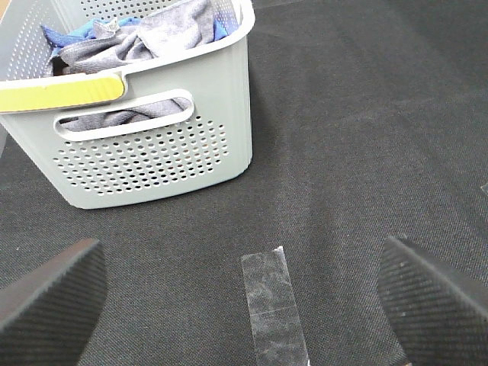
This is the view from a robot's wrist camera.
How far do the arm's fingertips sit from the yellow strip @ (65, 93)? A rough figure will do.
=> 9 inches
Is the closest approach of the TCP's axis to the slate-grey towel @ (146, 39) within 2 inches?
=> No
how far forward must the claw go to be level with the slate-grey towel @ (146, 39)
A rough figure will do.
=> 16 inches
